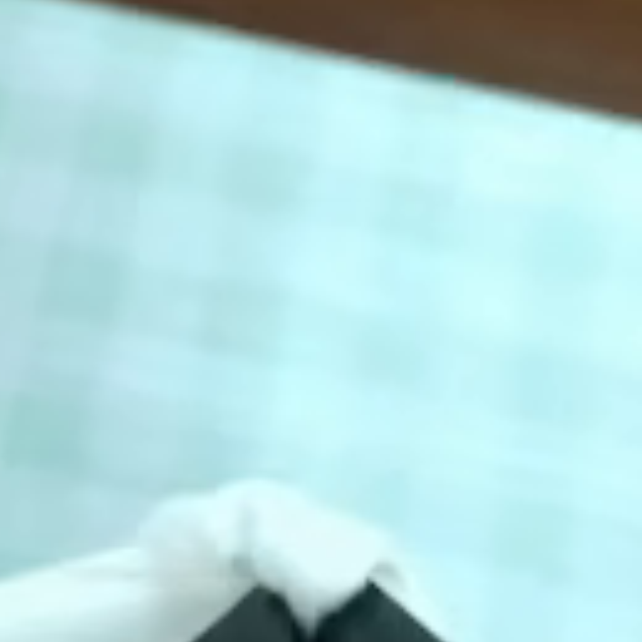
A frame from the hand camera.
Give me the depth of the point at (328, 209). Give it in inches.
24

Please tell me the depth of the point at (412, 111) as seen from the camera. Give it in inches.
25

Does the point at (214, 71) lie beyond 33 in of the camera?
no

What is the distance between the point at (619, 417) and the point at (145, 155), measured point to point? Give it in inches.
11

I want to know how far the point at (96, 106) is from the camera. Give it in inches.
24

Find the distance between the point at (51, 214) and the camera. Give it in inches.
23

What's the depth to the point at (145, 155)? Give it in inches.
24

is the point at (619, 417) further away than 50 in from cam
no

